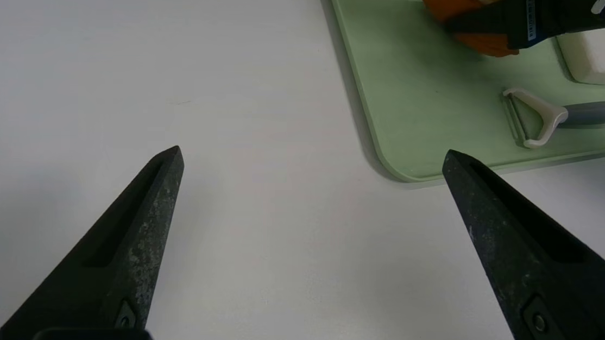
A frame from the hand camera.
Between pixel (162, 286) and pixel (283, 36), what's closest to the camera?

Looks like pixel (162, 286).

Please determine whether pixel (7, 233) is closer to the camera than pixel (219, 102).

yes

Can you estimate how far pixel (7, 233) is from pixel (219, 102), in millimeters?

Straight line: 165 mm.

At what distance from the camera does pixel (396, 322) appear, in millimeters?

259 mm.

